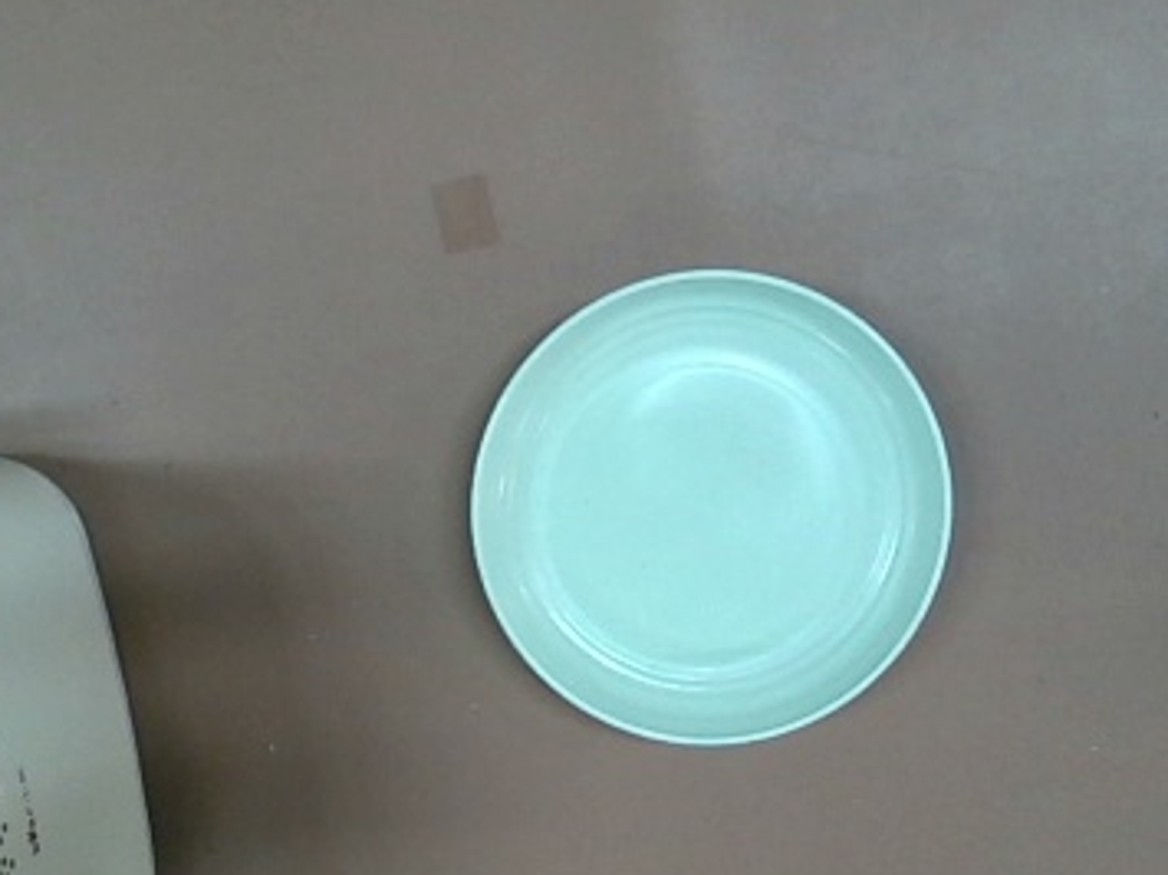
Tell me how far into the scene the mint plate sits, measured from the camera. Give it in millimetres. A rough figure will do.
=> 546 mm
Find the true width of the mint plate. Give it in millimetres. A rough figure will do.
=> 201 mm
